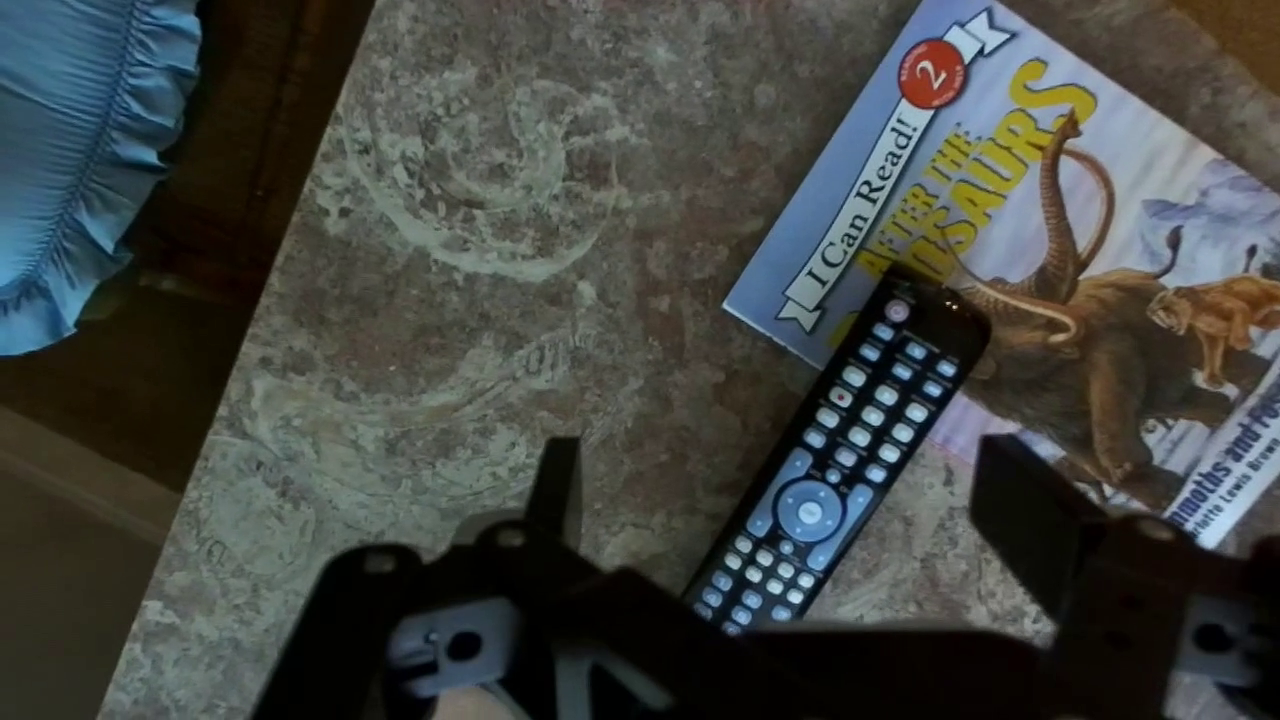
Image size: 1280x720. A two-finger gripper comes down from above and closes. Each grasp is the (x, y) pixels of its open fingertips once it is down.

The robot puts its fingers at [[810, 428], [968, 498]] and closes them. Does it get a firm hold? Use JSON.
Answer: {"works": false, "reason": "finger_hits_object"}

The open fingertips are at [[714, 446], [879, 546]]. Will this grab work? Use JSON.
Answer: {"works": true}

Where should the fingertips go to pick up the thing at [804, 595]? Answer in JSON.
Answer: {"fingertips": [[756, 408], [898, 489]]}

